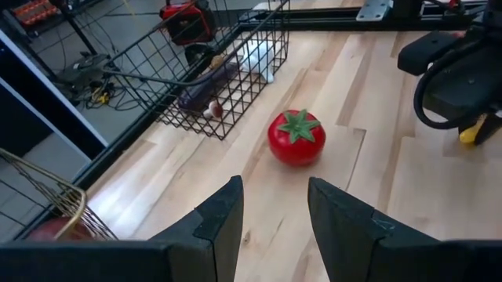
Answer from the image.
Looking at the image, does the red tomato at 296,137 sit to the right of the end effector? yes
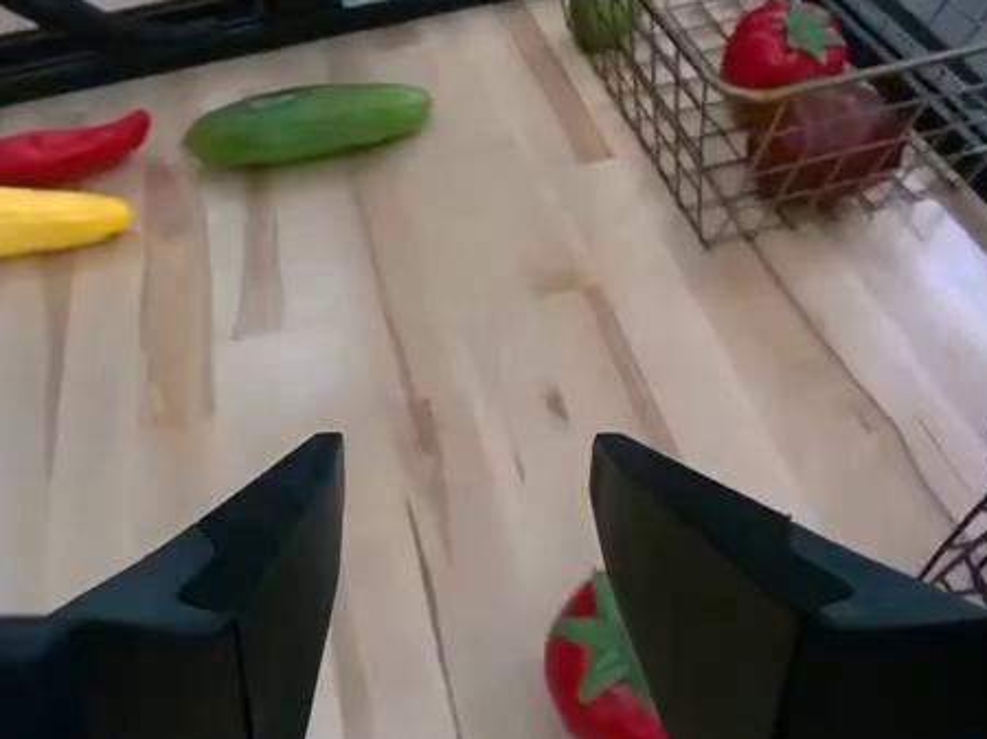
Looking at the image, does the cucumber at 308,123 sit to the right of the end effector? no
